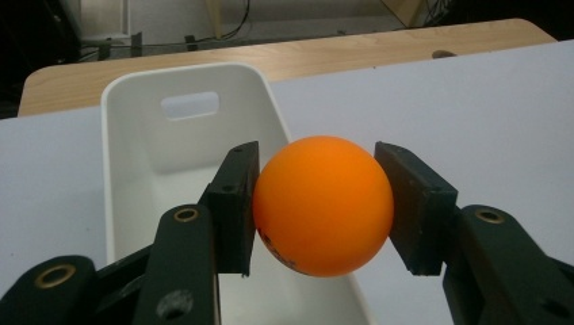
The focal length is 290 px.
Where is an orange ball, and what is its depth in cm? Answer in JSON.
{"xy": [324, 192], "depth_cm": 8.0}
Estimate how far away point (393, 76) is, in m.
0.370
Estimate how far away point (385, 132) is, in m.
0.313
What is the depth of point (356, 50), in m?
0.433
